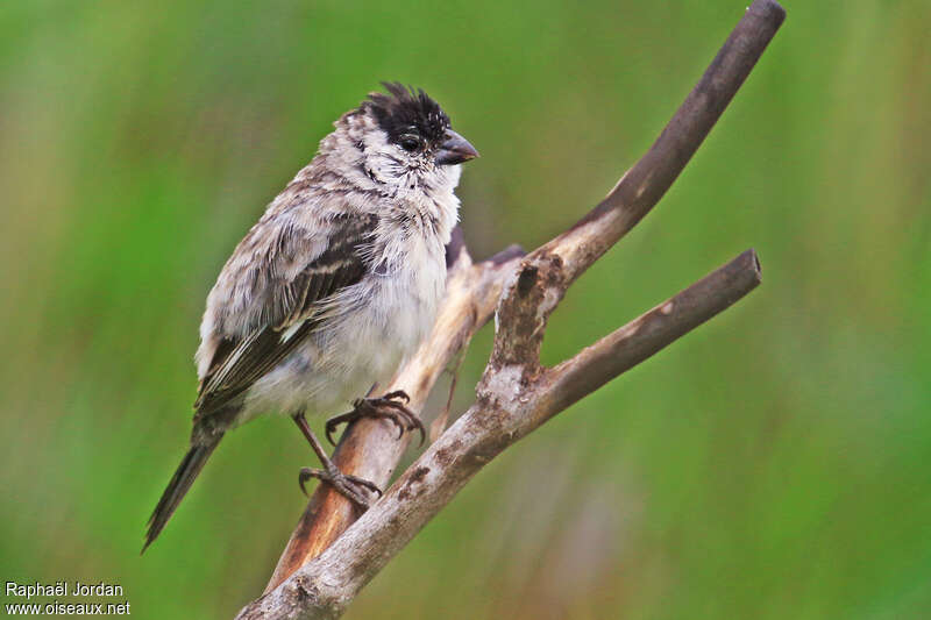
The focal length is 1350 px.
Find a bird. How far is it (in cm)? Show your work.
Pixel: (331, 285)
Endpoints: (146, 547), (435, 104)
Size in pixels = sqrt((435 - 146)^2 + (547 - 104)^2) = 529 px
True size: about 9.5 cm
Depth = focal length * true size / size in pixels = 1350 * 9.5 / 529 = 24.2 cm
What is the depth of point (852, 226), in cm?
25.3
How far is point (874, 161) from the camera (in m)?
0.254
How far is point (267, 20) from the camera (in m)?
0.256
